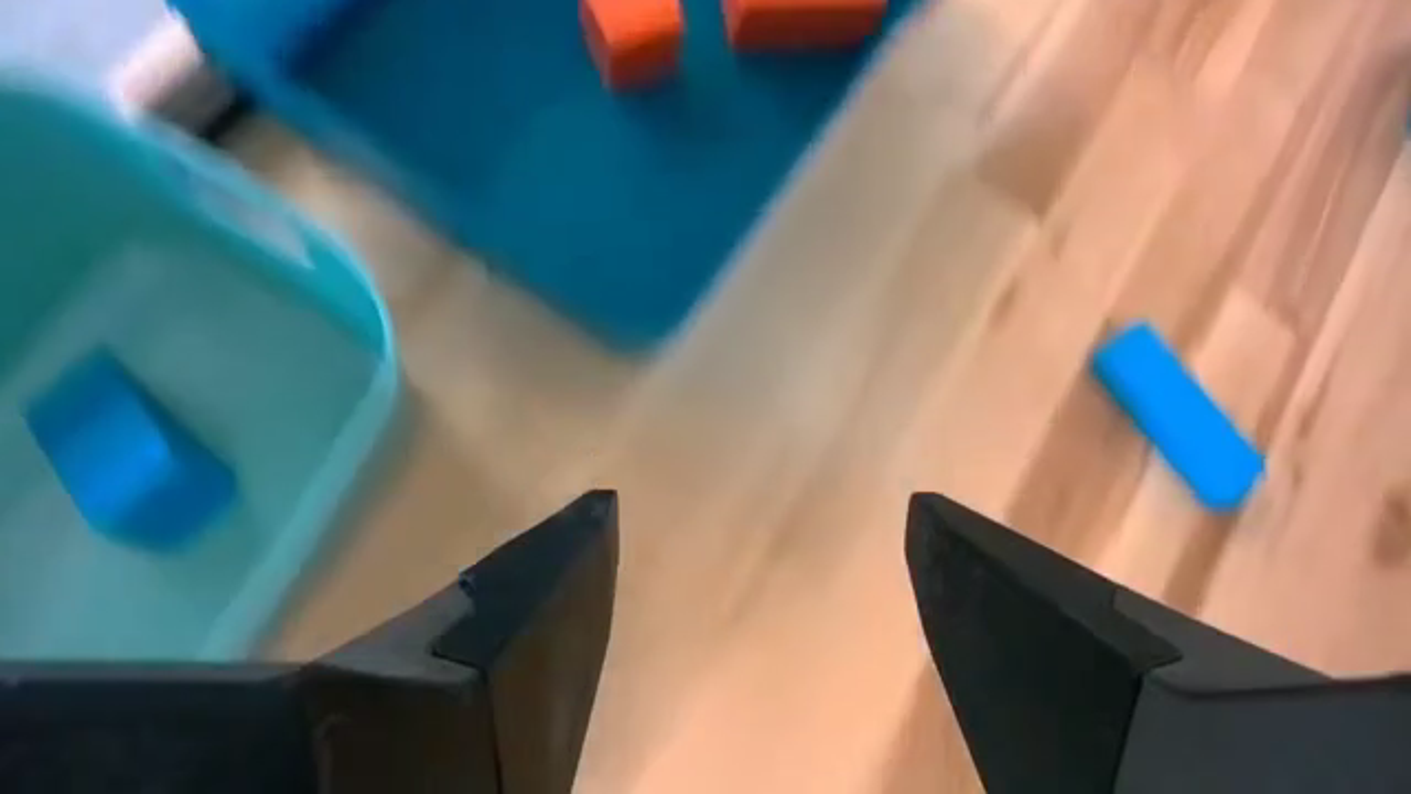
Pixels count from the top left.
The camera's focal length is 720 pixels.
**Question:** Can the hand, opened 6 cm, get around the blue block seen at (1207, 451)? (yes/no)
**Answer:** Yes.

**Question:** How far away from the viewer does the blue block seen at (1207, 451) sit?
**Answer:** Around 27.8 cm.

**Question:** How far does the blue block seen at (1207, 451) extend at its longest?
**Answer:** Around 7.9 cm.

